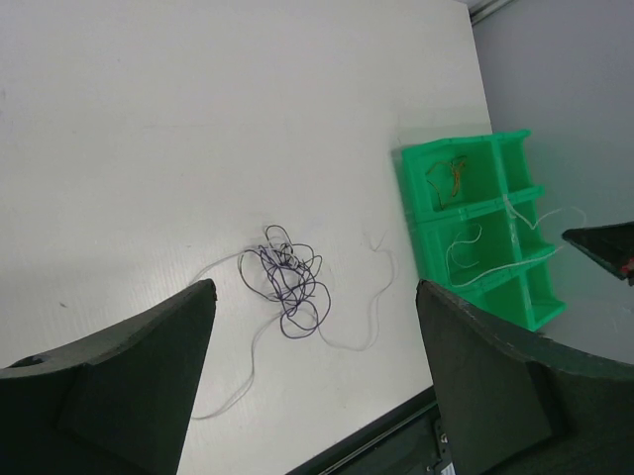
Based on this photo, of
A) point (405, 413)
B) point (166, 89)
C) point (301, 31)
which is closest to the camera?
point (166, 89)

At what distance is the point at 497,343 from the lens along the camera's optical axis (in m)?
0.084

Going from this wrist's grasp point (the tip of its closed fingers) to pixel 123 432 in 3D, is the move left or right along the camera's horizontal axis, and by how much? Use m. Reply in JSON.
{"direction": "left", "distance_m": 0.039}

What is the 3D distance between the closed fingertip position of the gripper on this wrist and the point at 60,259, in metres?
0.332

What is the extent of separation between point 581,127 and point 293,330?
2.191 ft

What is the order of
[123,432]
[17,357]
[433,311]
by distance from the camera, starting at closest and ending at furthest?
[123,432] → [433,311] → [17,357]

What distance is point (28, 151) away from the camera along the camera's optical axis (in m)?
0.363

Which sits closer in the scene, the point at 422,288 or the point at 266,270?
the point at 422,288

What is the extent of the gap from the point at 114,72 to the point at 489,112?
2.509 ft

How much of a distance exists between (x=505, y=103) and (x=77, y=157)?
0.820 m

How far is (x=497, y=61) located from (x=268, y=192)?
65.1cm

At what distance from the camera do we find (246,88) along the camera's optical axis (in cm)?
49.5

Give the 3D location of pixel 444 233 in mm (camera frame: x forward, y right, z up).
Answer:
(690, 221, 19)

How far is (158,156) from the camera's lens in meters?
0.428

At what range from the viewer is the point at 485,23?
0.840 m

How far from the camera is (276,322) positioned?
494 millimetres

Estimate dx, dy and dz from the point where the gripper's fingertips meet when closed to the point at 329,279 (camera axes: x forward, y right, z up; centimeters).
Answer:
(39.7, 1.5, -3.3)

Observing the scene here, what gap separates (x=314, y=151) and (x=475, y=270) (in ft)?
1.227

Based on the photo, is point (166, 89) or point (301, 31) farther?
point (301, 31)

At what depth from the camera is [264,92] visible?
0.510m

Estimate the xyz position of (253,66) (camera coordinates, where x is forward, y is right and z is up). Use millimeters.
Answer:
(503, -87, 230)

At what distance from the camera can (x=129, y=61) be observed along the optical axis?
1.374 ft

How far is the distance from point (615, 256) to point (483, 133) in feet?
1.345

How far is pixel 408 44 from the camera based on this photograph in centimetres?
68.4

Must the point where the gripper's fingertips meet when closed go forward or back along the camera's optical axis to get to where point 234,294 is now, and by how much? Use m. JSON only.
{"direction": "forward", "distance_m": 0.316}

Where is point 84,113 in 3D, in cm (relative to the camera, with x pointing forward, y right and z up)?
(39.1, -23.9, 13.3)

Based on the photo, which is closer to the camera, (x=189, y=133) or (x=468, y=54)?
(x=189, y=133)
